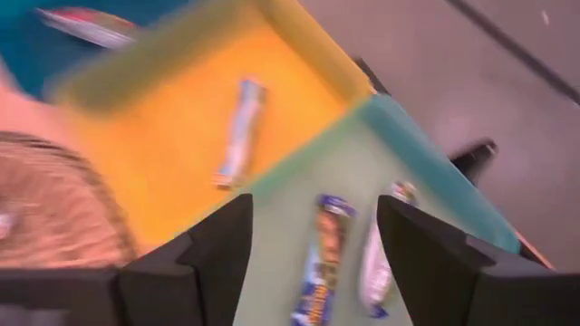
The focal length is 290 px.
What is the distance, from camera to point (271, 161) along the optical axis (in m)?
0.325

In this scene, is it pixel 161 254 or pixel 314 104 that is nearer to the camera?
pixel 161 254

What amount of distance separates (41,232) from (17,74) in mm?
191

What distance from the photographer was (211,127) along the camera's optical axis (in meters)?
0.333

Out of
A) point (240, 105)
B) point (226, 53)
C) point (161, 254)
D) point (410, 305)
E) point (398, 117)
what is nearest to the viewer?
point (161, 254)

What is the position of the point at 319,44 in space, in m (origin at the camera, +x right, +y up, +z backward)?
(0.032, 0.126, -0.312)

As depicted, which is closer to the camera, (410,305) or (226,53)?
(410,305)

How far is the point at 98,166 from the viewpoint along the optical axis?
316 millimetres

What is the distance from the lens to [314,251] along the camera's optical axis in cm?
28.4

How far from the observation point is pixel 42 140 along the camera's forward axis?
31.7 centimetres

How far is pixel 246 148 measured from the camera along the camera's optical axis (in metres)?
0.314

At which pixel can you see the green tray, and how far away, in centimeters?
(409,155), 30.9 centimeters

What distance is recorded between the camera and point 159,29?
30.2cm

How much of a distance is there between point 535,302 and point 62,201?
37.7cm

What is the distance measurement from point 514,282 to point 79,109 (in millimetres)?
375

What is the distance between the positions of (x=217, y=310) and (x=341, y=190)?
0.262 meters

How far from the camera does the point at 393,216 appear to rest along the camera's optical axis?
9.1 centimetres

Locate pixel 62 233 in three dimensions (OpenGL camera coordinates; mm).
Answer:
(-231, -72, -293)
